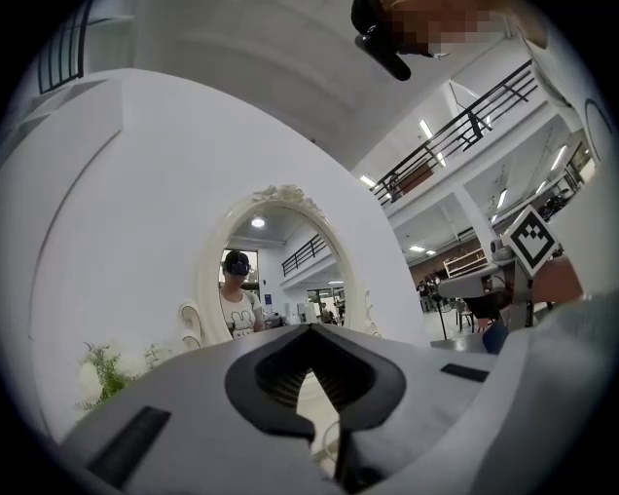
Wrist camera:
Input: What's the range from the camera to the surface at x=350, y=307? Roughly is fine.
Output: about 21 inches
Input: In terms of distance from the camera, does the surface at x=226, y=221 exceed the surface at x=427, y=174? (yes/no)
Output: no
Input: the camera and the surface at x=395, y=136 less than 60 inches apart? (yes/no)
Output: no
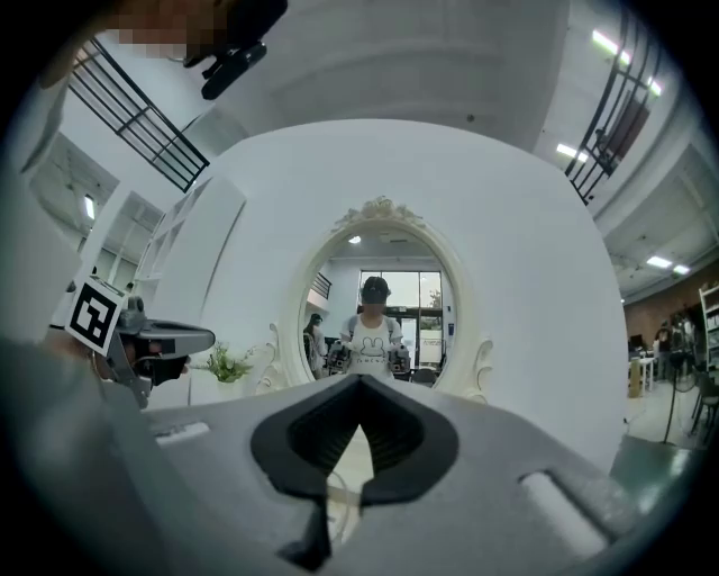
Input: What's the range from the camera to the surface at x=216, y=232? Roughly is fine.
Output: about 29 inches
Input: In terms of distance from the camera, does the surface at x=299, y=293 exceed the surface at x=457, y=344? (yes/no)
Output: yes
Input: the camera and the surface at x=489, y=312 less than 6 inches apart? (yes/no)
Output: no
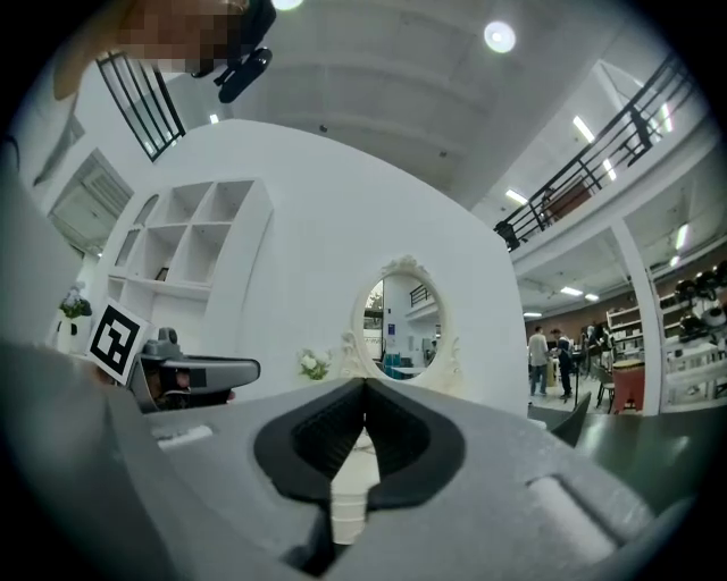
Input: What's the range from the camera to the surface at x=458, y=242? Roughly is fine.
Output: about 45 inches
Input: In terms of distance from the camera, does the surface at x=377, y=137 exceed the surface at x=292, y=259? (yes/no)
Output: yes
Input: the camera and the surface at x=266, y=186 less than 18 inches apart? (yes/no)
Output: no
